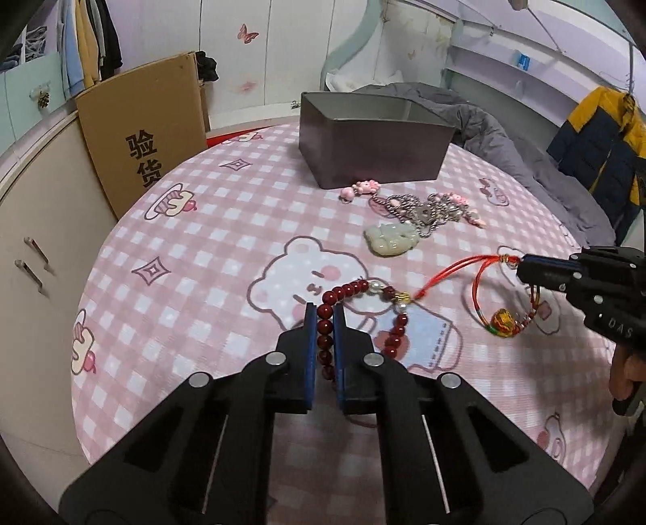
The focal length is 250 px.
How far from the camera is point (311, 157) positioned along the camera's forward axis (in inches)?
9.26

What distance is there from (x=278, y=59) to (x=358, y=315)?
1.599m

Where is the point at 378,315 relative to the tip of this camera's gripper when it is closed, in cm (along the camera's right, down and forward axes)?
(3.2, 0.5, 1.4)

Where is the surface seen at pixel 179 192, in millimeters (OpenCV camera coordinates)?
(-141, -55, 207)

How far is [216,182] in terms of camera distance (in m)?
0.220

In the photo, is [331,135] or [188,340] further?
[331,135]

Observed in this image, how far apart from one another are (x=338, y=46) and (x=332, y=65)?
148 mm

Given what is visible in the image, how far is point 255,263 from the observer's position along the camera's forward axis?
162 mm

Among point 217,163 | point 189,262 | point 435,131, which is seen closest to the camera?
point 189,262

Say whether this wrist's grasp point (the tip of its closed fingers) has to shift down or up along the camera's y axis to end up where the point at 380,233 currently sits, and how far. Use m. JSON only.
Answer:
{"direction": "up", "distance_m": 0.047}

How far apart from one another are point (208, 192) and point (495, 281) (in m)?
0.261

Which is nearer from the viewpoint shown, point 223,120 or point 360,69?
point 223,120

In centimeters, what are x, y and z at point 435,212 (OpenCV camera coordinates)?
(10.1, -3.5, 21.4)

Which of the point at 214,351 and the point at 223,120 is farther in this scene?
the point at 223,120

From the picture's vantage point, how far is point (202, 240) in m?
0.171

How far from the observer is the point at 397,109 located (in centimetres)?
27.2

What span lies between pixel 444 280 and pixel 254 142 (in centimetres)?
26.0

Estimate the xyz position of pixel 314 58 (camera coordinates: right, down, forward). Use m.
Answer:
(-0.067, -1.213, 1.246)

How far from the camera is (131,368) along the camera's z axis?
0.100 meters

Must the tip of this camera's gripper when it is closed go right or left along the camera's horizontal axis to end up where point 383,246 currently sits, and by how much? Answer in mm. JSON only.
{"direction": "right", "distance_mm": 42}

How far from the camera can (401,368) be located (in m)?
0.072

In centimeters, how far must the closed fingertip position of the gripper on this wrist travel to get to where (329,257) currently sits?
5.0

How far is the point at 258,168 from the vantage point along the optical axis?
0.240 m

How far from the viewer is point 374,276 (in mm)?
164

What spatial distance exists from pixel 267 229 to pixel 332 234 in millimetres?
48

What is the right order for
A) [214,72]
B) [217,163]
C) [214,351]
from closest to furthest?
[214,351], [217,163], [214,72]

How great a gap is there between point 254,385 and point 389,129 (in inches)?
8.19
